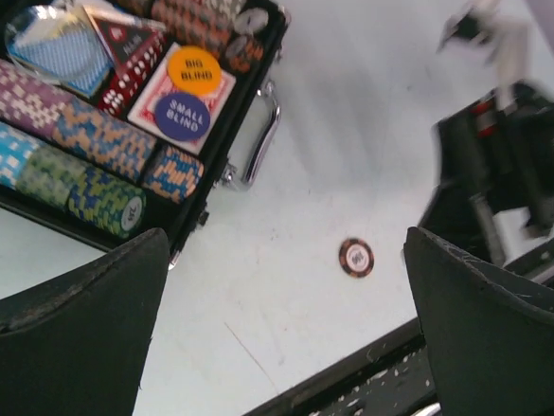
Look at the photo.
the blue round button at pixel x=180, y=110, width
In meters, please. ~0.046 m
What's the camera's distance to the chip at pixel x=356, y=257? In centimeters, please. ~41.2 cm
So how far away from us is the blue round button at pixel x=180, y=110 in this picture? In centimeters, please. ~35.2 cm
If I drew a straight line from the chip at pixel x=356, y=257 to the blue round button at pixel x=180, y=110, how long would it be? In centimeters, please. ~22.1 cm
